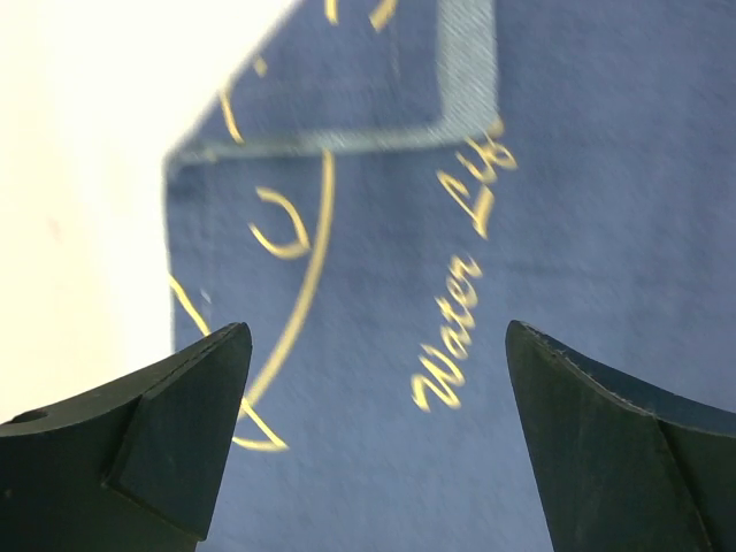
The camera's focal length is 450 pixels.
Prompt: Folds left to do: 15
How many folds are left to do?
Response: There are 15 folds left to do.

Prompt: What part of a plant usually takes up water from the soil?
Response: A plant's roots usually take up water from the soil.

Prompt: Where along the depth axis is point [285, 225], counting from the camera (cm)?
Response: The distance from the camera to point [285, 225] comes out to 23.0 cm.

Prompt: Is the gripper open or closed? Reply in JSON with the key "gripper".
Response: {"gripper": "open"}

Prompt: distance camera point [239, 199]
I need it in cm.
Response: The camera depth at point [239, 199] is 22.8 cm.

Prompt: Are the camera and the spot @ [552, 207] less than 44 cm apart?
Response: yes

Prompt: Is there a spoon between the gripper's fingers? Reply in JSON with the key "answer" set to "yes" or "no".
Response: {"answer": "no"}

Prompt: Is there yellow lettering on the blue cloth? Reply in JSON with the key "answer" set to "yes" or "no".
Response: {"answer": "yes"}

